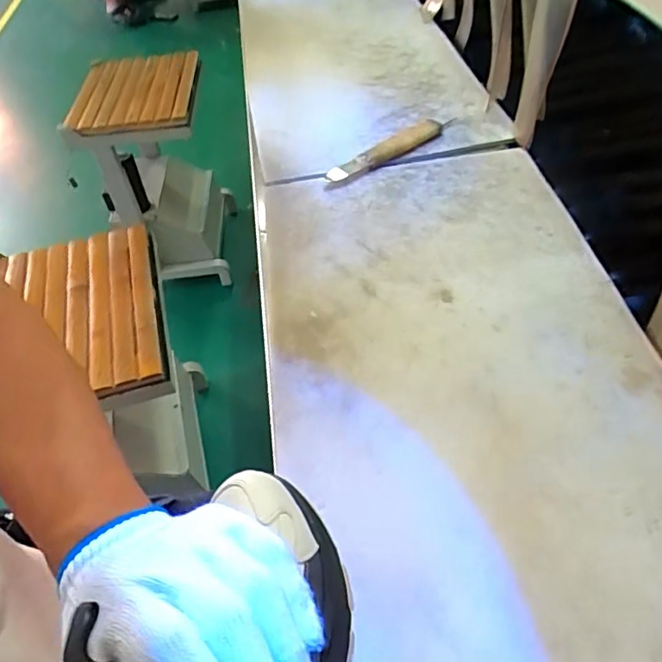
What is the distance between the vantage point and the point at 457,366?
0.439 metres

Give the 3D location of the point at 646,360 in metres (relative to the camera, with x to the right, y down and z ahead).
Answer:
(0.242, 0.023, 0.435)

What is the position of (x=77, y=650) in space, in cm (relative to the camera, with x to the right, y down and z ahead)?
(-9.5, 11.9, 21.1)

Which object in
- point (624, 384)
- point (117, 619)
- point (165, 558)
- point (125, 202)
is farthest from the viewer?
point (125, 202)

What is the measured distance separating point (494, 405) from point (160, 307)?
717 millimetres

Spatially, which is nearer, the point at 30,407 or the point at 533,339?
the point at 30,407

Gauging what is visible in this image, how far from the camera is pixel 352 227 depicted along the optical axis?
0.570m

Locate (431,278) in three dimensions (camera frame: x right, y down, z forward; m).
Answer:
(0.089, -0.046, 0.504)

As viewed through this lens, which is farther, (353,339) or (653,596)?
(353,339)

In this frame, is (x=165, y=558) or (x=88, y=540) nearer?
(x=165, y=558)

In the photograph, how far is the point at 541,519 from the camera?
35.8 centimetres

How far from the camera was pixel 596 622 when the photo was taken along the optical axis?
1.024 ft

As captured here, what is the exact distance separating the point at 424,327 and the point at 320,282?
11.2 cm

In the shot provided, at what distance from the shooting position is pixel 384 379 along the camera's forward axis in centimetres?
43.6

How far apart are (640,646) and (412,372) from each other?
216 millimetres

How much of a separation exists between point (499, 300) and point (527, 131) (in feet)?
0.895

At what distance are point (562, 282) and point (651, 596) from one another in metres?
0.255

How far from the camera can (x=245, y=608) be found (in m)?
0.236

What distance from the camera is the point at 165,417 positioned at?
1.152m

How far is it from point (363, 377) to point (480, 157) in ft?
1.131

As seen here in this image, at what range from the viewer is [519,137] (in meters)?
0.651

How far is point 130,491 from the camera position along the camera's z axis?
13.66 inches

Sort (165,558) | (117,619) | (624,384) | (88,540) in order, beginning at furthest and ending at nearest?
(624,384), (88,540), (165,558), (117,619)
